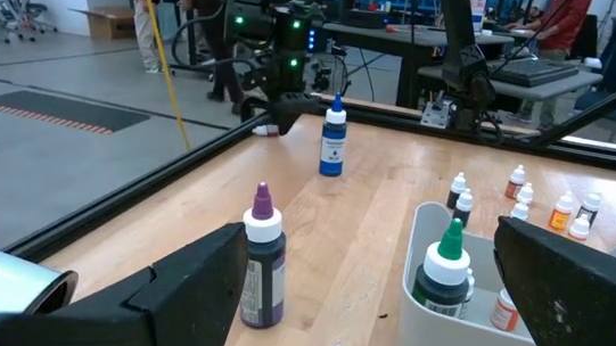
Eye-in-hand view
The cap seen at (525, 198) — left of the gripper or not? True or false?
False.
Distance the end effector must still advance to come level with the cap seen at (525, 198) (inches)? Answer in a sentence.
The fingertips would come level with the cap seen at (525, 198) after a forward move of 12.2 in.
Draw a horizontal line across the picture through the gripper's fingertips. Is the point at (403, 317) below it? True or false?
True.
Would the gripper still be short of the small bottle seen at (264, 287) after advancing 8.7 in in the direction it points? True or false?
False.
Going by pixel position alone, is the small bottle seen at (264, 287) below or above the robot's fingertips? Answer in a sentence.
The small bottle seen at (264, 287) appears below the robot's fingertips in the picture.
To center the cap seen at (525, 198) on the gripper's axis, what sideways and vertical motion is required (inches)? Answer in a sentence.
The in-plane displacement from the gripper axis to the cap seen at (525, 198) amounts to 8.7 in right and 5.4 in down.
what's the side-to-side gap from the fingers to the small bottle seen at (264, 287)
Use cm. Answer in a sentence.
The lateral offset of the small bottle seen at (264, 287) from the gripper fingertips is 6.0 cm left.
